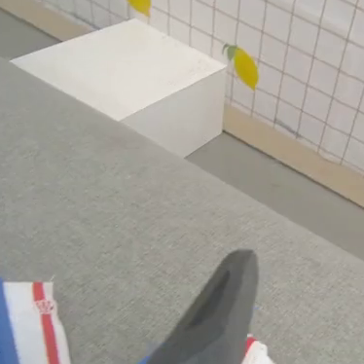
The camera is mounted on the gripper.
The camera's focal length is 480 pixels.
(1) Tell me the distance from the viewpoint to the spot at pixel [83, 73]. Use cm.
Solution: 85.4 cm
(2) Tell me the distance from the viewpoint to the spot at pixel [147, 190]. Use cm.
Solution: 33.6 cm
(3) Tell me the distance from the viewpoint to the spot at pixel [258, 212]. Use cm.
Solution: 33.4 cm
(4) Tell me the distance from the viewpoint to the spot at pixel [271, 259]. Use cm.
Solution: 29.6 cm
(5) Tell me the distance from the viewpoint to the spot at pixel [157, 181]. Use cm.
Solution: 34.5 cm
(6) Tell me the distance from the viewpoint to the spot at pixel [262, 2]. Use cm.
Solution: 79.0 cm
